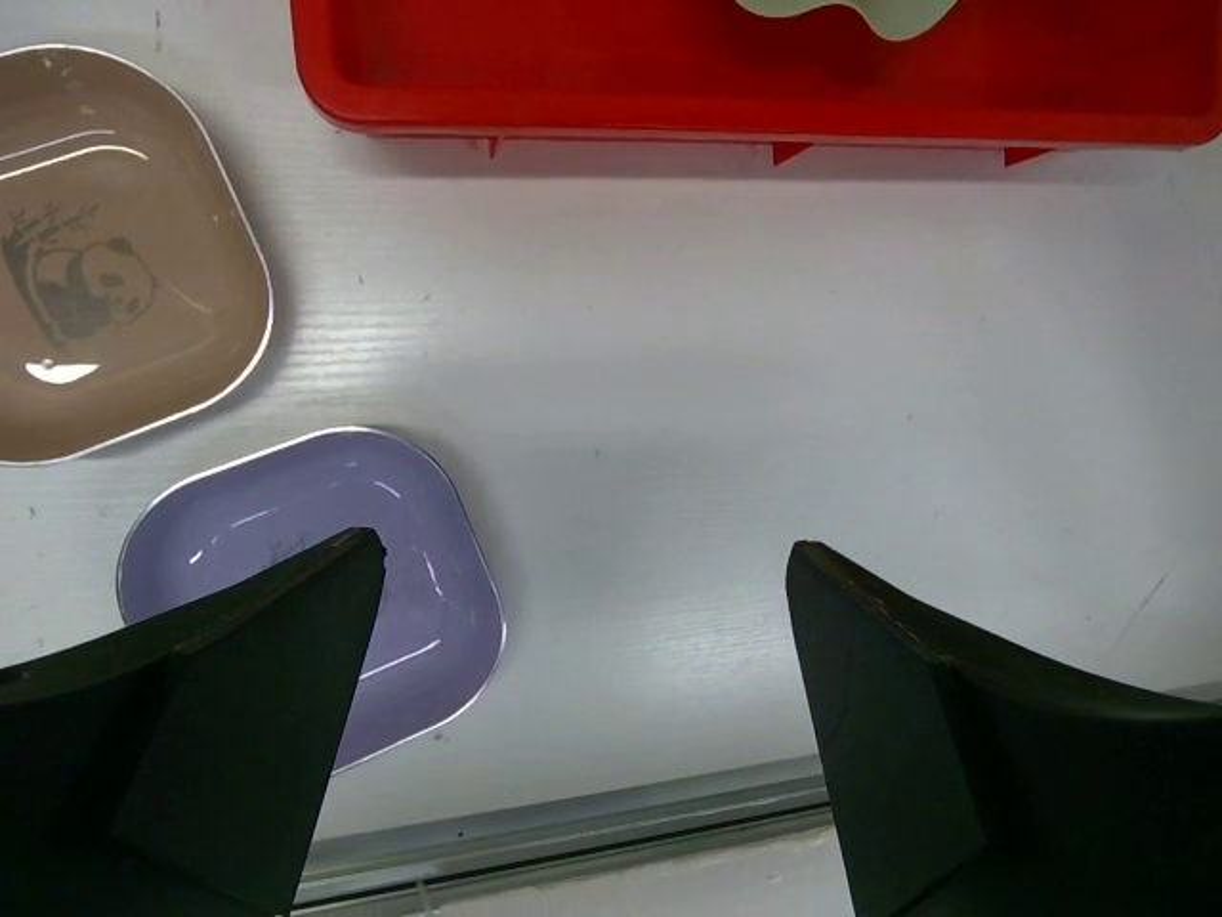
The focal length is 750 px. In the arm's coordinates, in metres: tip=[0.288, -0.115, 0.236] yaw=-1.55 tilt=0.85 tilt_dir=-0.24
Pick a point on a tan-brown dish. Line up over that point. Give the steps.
Tan-brown dish: pixel (134, 272)
Going straight down, the gripper lands at: (469, 466)
Offset right in the picture ~ -0.141 m
Offset up in the picture ~ 0.085 m
Picture right, in the arm's axes = (cos(yaw), sin(yaw)) = (cos(-1.55), sin(-1.55)) = (0.021, -1.000)
Picture up, in the arm's axes = (-sin(yaw), cos(yaw)) = (1.000, 0.021)
Move = offset right * picture right + offset up * picture up = -0.141 * (0.021, -1.000) + 0.085 * (1.000, 0.021) = (0.082, 0.143) m
Goal = tip + move = (0.288, -0.115) + (0.082, 0.143) = (0.370, 0.028) m
Length of the move = sqrt(0.082**2 + 0.143**2) = 0.165 m
Lined up already (within 0.02 m)? 0.165 >= 0.02, so no
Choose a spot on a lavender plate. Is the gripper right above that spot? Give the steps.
Lavender plate: pixel (256, 511)
Going straight down, the gripper lands at: (469, 466)
Offset right in the picture ~ -0.095 m
Offset up in the picture ~ -0.019 m
Picture right, in the arm's axes = (cos(yaw), sin(yaw)) = (cos(-1.55), sin(-1.55)) = (0.021, -1.000)
Picture up, in the arm's axes = (-sin(yaw), cos(yaw)) = (1.000, 0.021)
Move = offset right * picture right + offset up * picture up = -0.095 * (0.021, -1.000) + (-0.019) * (1.000, 0.021) = (-0.021, 0.095) m
Goal = tip + move = (0.288, -0.115) + (-0.021, 0.095) = (0.267, -0.020) m
Length of the move = sqrt((-0.021)**2 + 0.095**2) = 0.097 m
Lined up (within 0.02 m)? 0.097 >= 0.02, so no
